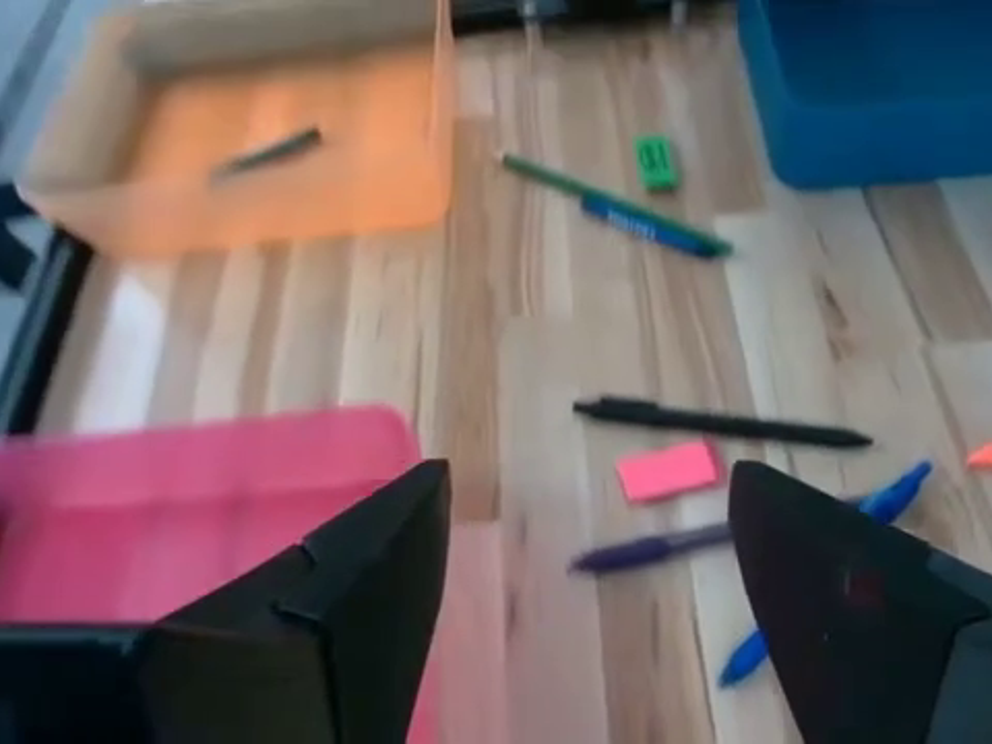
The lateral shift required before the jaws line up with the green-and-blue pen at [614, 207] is 3.4 cm right.
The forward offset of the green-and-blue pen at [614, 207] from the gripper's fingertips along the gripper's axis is 32.8 cm.
